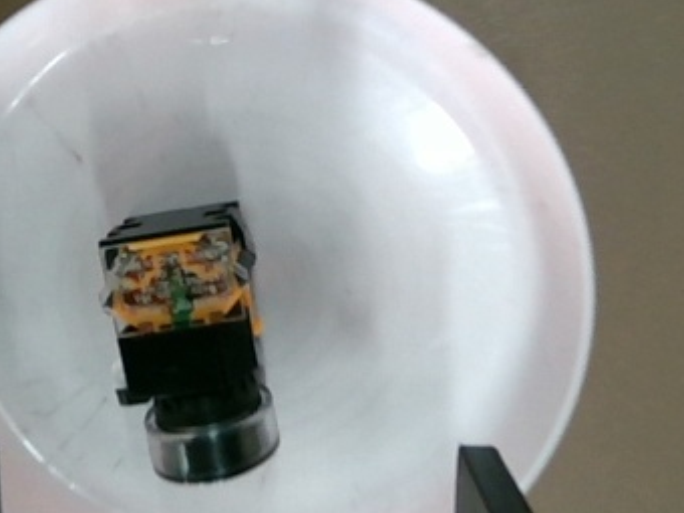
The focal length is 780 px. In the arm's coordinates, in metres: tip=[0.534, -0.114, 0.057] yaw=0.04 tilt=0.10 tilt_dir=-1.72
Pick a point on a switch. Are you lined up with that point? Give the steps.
Switch: pixel (184, 320)
Going straight down, the gripper lands at: (244, 389)
Error right in the picture ~ -0.014 m
Error up in the picture ~ 0.019 m
Picture right, in the arm's axes = (cos(yaw), sin(yaw)) = (cos(0.04), sin(0.04)) = (0.999, 0.040)
Picture up, in the arm's axes = (-sin(yaw), cos(yaw)) = (-0.040, 0.999)
Move = error right * picture right + error up * picture up = -0.014 * (0.999, 0.040) + 0.019 * (-0.040, 0.999) = (-0.015, 0.018) m
Target = tip + move = (0.534, -0.114) + (-0.015, 0.018) = (0.519, -0.096) m
Distance to move = sqrt((-0.015)**2 + 0.018**2) = 0.023 m
Lined up (within 0.02 m)? 0.023 >= 0.02, so no
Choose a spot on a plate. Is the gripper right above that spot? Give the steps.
Plate: pixel (443, 198)
Going straight down, the gripper lands at: (244, 389)
Error right in the picture ~ 0.053 m
Error up in the picture ~ 0.044 m
Picture right, in the arm's axes = (cos(yaw), sin(yaw)) = (cos(0.04), sin(0.04)) = (0.999, 0.040)
Picture up, in the arm's axes = (-sin(yaw), cos(yaw)) = (-0.040, 0.999)
Move = error right * picture right + error up * picture up = 0.053 * (0.999, 0.040) + 0.044 * (-0.040, 0.999) = (0.051, 0.046) m
Target = tip + move = (0.534, -0.114) + (0.051, 0.046) = (0.585, -0.068) m
Distance to move = sqrt(0.051**2 + 0.046**2) = 0.069 m
Lined up (within 0.02 m)? 0.069 >= 0.02, so no
